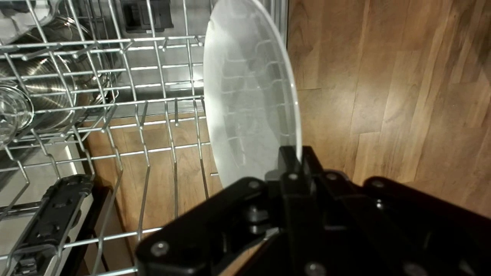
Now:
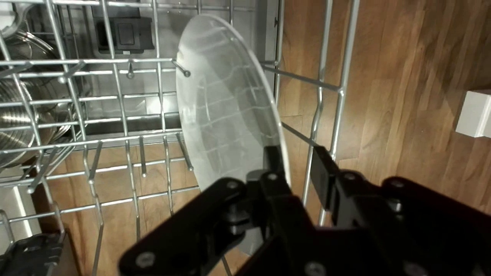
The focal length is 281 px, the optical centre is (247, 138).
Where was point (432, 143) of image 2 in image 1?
[465, 118]
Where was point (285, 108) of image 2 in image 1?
[303, 81]
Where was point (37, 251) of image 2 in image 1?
[75, 185]
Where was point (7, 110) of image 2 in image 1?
[53, 82]
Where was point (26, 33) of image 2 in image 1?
[66, 18]
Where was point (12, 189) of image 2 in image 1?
[64, 149]
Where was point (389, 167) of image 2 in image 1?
[414, 142]
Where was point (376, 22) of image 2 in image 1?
out of view
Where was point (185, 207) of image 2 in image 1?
on the gripper
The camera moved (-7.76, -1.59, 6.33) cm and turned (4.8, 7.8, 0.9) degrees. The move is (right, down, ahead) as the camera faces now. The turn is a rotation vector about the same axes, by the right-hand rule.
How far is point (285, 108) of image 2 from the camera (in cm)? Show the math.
Match in image 1: (303, 81)
Lens distortion: small
With the camera's turn undone = (303, 81) rotated by (-4.8, -7.8, -0.9) degrees = (263, 105)
Disparity in x = 263 - 285 = -22 px
Pixels from centre = 263 - 247 = 16 px
Depth = (focal length * move right - pixels from centre * move ahead) / disparity = (281 * (-7.76) - 16 * 6.33) / (-22) = (-2180.56 - 101.28) / (-22) = -2281.84 / (-22) = 103.7 cm
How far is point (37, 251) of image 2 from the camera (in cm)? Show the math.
Match in image 1: (75, 185)
Lens distortion: small
With the camera's turn undone = (75, 185) rotated by (-4.8, -7.8, -0.9) degrees = (14, 219)
Disparity in y = 219 - 251 = -32 px
Pixels from centre = 219 - 138 = 81 px
Depth = (focal length * move down - pixels from centre * move ahead) / disparity = (281 * (-1.59) - 81 * 6.33) / (-32) = (-446.79 - 512.73) / (-32) = -959.52 / (-32) = 30.0 cm
